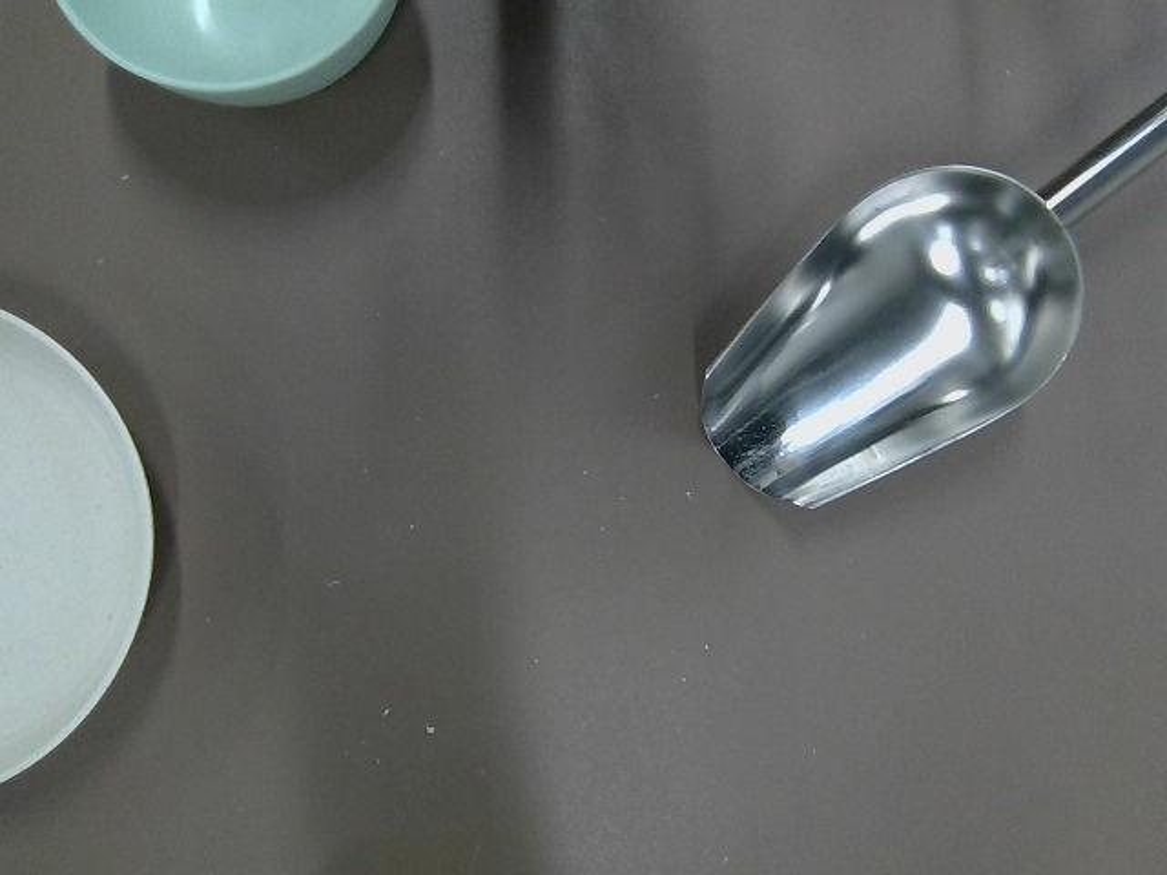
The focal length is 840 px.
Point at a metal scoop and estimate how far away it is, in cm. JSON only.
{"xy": [930, 314], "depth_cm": 33.0}
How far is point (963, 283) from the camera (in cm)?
32.9
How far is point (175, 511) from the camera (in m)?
0.349
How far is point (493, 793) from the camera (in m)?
0.345
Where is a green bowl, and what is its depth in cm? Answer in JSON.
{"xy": [241, 53], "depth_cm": 35.0}
